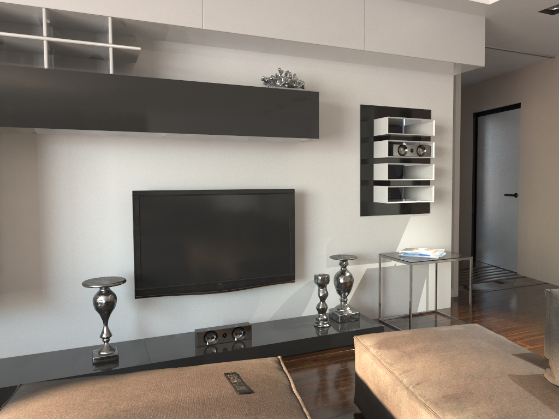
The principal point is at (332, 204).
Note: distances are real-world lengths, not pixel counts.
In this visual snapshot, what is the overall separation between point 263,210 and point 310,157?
1.95 ft

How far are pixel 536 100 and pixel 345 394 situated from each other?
4.31 metres

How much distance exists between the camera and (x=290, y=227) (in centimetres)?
351

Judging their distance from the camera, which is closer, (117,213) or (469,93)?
(117,213)

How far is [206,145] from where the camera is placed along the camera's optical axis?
3.35 metres

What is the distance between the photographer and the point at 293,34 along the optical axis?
3188 millimetres

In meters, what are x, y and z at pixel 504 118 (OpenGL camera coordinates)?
(2.21, 1.11, -6.17)

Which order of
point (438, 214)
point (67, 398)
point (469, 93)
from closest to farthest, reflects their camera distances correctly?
1. point (67, 398)
2. point (438, 214)
3. point (469, 93)

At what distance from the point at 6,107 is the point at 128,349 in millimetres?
1568

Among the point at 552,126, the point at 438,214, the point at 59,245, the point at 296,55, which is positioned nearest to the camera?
the point at 59,245

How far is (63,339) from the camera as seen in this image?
302 cm

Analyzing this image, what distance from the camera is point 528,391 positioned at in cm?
171

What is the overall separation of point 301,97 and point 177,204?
1092 millimetres

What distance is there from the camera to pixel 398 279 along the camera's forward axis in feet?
13.5

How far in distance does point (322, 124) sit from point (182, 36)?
1.19 metres

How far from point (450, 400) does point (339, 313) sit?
6.28ft

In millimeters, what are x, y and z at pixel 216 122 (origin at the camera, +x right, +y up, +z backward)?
(-722, 513, -2993)

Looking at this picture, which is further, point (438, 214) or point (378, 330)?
point (438, 214)

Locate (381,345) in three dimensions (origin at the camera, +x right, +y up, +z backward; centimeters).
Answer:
(23, -67, -227)

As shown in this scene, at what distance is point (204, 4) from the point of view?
2927mm

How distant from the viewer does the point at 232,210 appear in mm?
3316

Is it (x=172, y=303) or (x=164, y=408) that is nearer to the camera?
(x=164, y=408)

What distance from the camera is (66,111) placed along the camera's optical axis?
2631 mm
